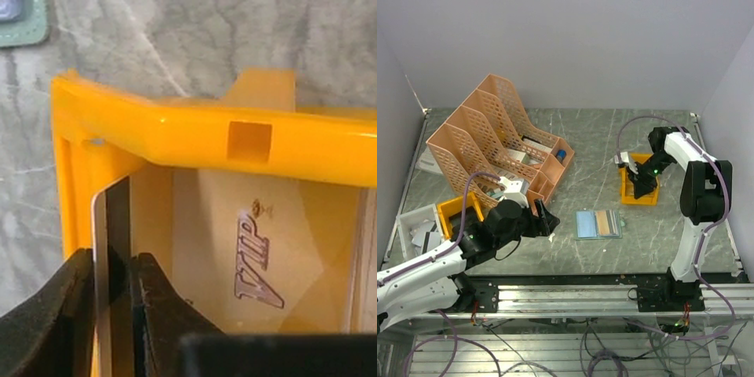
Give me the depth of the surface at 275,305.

17.5 centimetres

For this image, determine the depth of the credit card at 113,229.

13.9 centimetres

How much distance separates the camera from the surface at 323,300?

17.2 centimetres

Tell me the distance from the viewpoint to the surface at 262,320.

17.7 centimetres

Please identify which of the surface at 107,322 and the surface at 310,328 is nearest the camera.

The surface at 107,322

